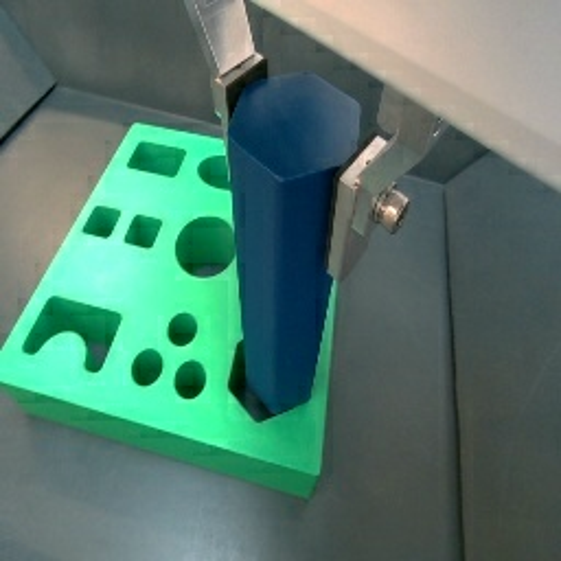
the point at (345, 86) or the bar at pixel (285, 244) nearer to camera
bar at pixel (285, 244)
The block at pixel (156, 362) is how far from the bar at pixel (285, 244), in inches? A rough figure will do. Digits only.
6
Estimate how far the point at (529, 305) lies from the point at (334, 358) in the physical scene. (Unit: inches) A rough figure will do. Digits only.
6
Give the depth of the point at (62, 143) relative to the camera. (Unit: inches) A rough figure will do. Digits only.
17
